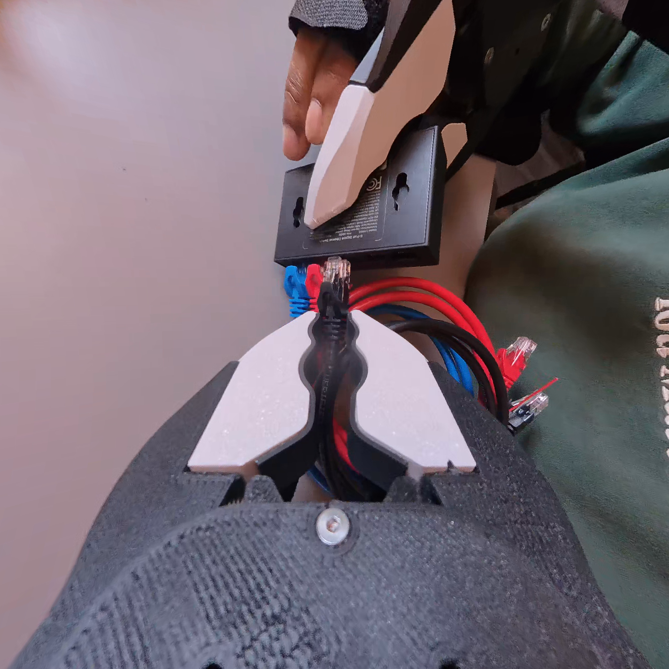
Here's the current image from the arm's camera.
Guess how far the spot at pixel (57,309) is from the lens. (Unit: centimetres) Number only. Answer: 11.7
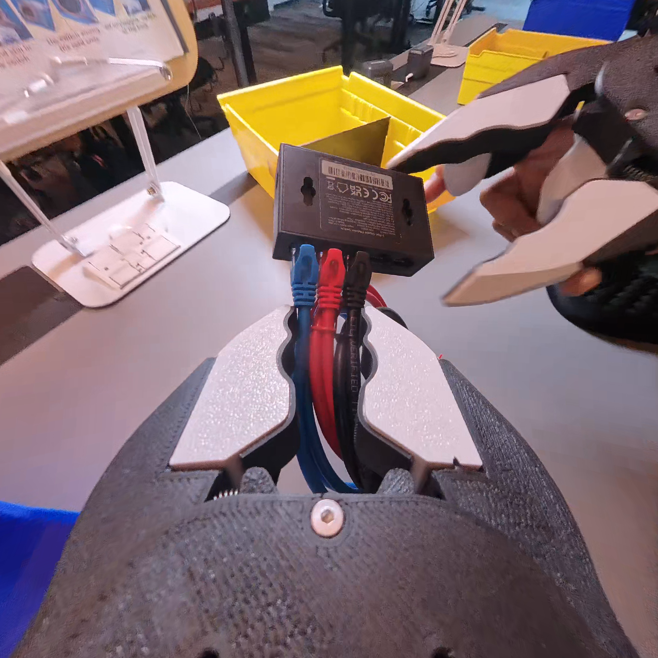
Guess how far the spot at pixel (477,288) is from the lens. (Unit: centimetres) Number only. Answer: 13.4
